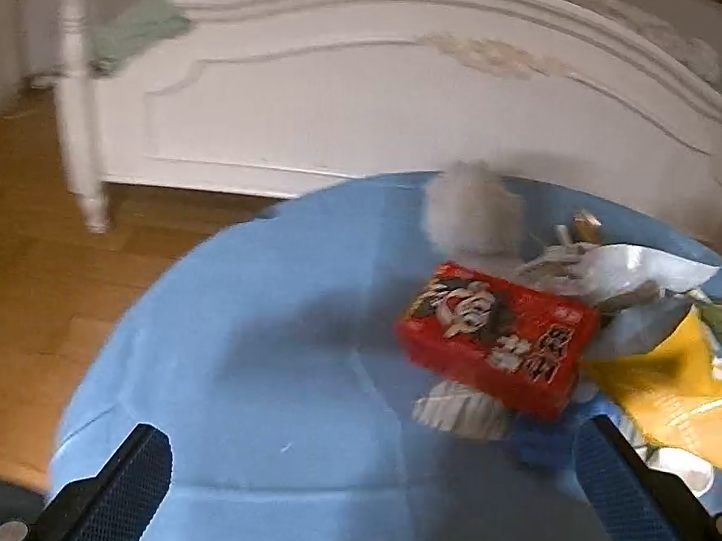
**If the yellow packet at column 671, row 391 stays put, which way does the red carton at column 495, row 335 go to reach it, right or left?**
right

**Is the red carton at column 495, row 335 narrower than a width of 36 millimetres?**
no

